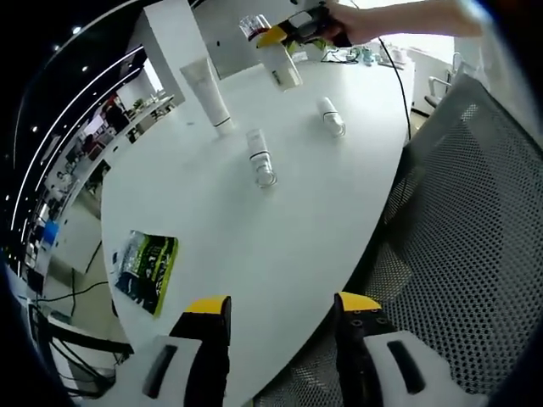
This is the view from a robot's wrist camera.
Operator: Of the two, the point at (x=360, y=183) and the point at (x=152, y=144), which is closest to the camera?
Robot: the point at (x=360, y=183)
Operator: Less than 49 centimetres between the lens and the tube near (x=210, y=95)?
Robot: yes
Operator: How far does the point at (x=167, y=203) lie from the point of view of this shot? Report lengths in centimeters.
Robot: 27.2 centimetres
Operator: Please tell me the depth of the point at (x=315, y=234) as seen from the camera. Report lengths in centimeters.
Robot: 18.3 centimetres
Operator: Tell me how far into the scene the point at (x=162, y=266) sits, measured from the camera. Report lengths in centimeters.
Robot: 19.7 centimetres
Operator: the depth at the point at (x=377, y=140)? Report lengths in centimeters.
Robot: 24.8 centimetres
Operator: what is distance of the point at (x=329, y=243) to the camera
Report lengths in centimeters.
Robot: 17.4 centimetres
